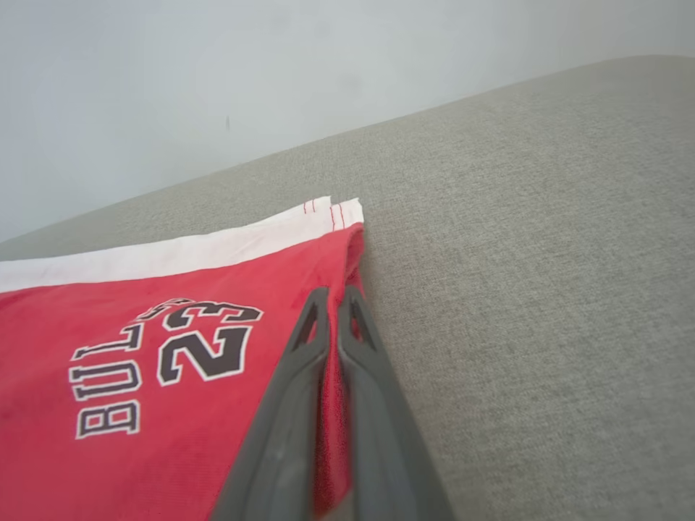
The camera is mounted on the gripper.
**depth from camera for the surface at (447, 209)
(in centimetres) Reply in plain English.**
From the viewpoint of this photo, the surface at (447, 209) is 19.8 cm away.

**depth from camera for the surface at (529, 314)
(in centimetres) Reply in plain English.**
From the viewpoint of this photo, the surface at (529, 314) is 13.7 cm away.

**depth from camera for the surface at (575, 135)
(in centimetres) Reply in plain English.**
From the viewpoint of this photo, the surface at (575, 135) is 22.6 cm away.

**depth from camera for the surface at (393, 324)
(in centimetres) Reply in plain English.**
From the viewpoint of this photo, the surface at (393, 324) is 15.0 cm away.

